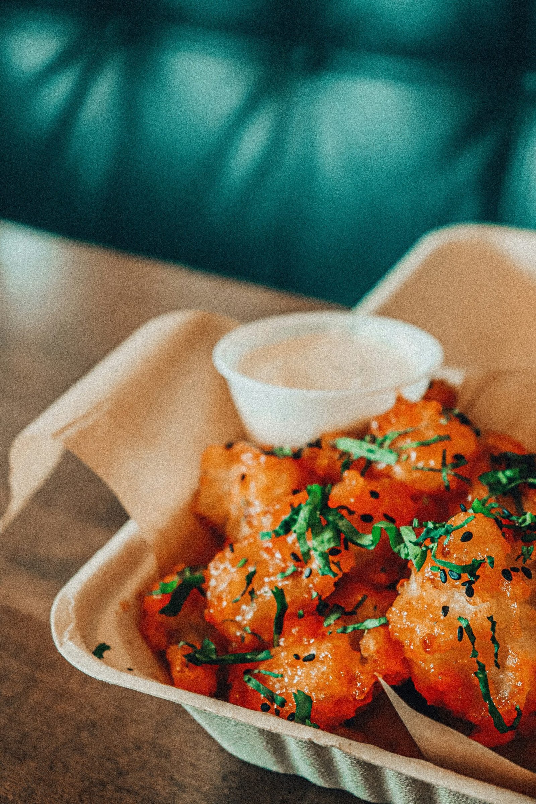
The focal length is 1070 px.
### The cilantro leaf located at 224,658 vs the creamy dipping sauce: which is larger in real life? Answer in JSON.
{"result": "creamy dipping sauce"}

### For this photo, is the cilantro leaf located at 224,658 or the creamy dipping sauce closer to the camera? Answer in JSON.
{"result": "cilantro leaf"}

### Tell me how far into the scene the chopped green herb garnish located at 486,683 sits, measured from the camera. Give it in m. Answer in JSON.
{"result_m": 0.225}

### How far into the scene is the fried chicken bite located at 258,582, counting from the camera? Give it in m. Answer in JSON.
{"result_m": 0.256}

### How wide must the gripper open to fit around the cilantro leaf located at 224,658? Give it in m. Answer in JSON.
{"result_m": 0.005}

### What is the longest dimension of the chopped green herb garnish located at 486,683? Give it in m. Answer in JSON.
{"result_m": 0.026}

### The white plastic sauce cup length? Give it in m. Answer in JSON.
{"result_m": 0.065}

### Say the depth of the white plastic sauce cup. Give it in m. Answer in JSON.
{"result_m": 0.306}

